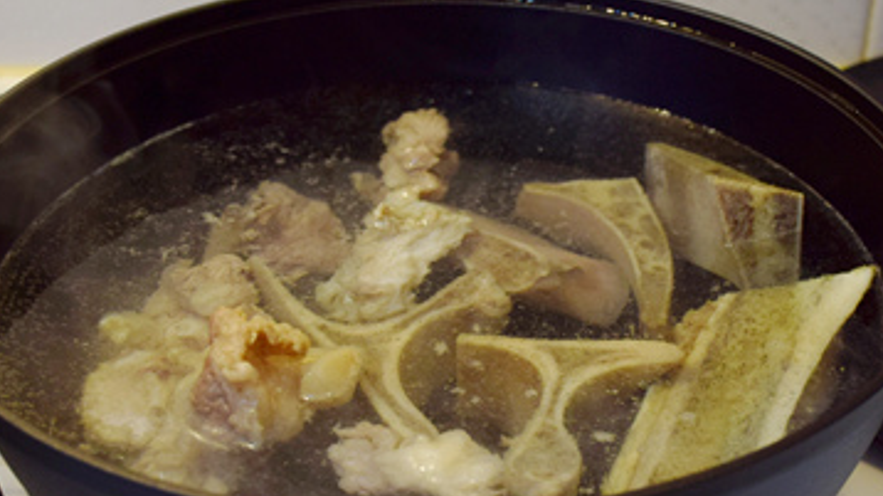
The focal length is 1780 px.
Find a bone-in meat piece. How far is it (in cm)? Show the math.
Location: (205, 381)
Edges: (80, 405), (353, 354)
Size in the image = sqrt((353 - 80)^2 + (405 - 354)^2) = 278 px
Actual size ≈ 7.2 cm
Distance = focal length * actual size / size in the image = 1780 * 7.2 / 278 = 46.1 cm
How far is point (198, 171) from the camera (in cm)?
55.2
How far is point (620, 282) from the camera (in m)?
0.52
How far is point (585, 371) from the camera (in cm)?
47.7
